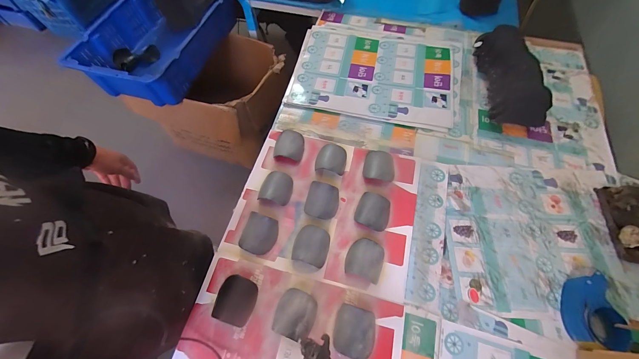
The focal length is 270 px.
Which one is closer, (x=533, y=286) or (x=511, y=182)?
(x=533, y=286)

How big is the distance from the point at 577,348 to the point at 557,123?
2.174 ft

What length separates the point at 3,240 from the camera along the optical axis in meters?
0.281

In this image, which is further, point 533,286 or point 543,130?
point 543,130

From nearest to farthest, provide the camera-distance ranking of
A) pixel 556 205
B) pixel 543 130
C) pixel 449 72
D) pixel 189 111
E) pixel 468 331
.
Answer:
1. pixel 468 331
2. pixel 556 205
3. pixel 543 130
4. pixel 449 72
5. pixel 189 111

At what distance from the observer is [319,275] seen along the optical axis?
64.7cm

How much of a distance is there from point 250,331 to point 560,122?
1123 millimetres

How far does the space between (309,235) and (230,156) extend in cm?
107.8

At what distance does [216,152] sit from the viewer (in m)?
1.553

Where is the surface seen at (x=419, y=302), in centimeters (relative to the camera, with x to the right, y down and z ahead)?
(22.9, 28.3, 62.0)

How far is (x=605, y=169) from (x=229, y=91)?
160.0cm

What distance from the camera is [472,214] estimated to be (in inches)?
28.41

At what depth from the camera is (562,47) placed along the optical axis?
3.558ft

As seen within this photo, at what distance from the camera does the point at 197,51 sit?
133.0cm

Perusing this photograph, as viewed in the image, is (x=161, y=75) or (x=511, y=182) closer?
(x=511, y=182)

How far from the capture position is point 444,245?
678mm

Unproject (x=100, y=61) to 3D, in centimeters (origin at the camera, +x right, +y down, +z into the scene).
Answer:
(-95.5, -51.5, 117.8)

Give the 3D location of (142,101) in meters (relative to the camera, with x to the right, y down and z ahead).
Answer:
(-0.833, -0.370, 1.272)

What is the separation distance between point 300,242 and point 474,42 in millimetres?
1032

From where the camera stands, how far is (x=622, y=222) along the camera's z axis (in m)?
0.693

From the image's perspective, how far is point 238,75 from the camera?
1499 mm

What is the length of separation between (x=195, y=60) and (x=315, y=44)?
682 millimetres

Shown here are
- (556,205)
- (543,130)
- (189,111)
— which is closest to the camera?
(556,205)
